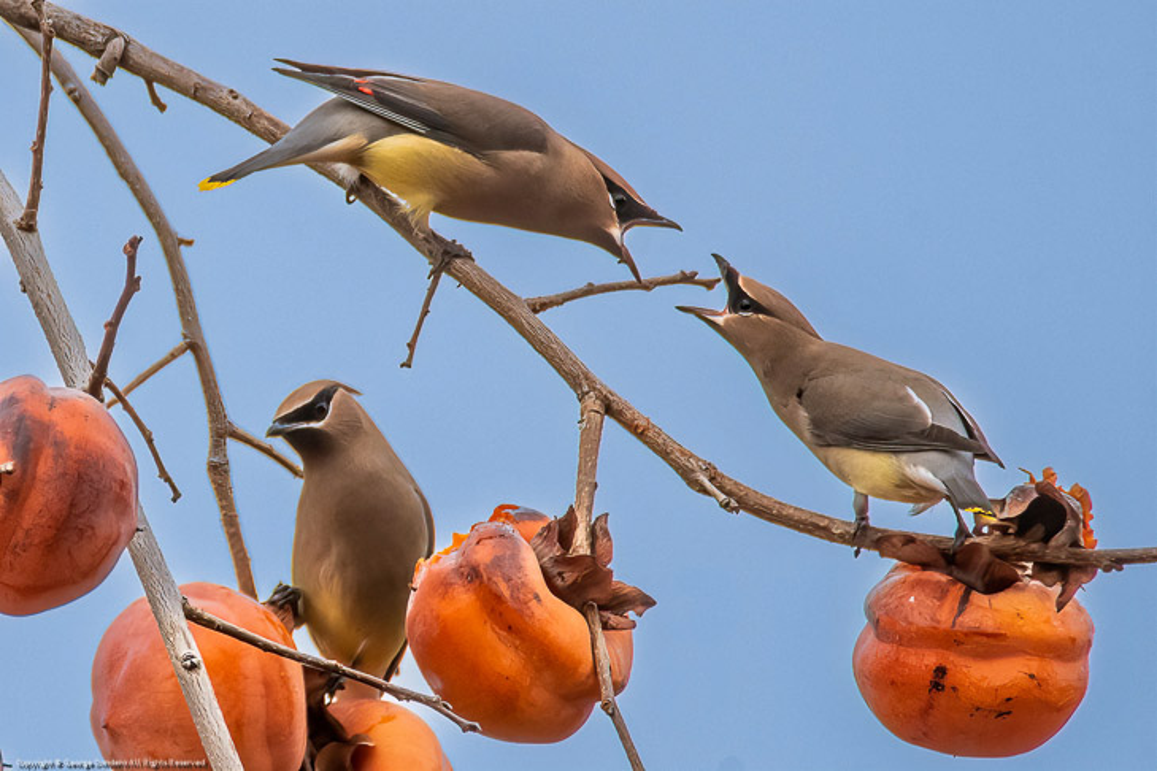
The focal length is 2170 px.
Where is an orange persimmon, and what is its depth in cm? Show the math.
Position in the image: (970, 663)
Edge pixels: (856, 644), (1087, 679)
Size in pixels = √((1087 − 856)² + (679 − 644)²) = 234 px
True size ≈ 6.6 cm
Depth = focal length × true size ÷ size in pixels = 2170 × 6.6 ÷ 234 = 61.2 cm
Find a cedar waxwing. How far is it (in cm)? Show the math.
Position in the image: (457, 159)
Edge pixels: (276, 69), (676, 226)
Size in pixels = √((676 − 276)² + (226 − 69)²) = 430 px
True size ≈ 16.0 cm
Depth = focal length × true size ÷ size in pixels = 2170 × 16.0 ÷ 430 = 80.7 cm
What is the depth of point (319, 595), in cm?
64.5
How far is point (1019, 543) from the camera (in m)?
0.620
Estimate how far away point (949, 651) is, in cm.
61.4
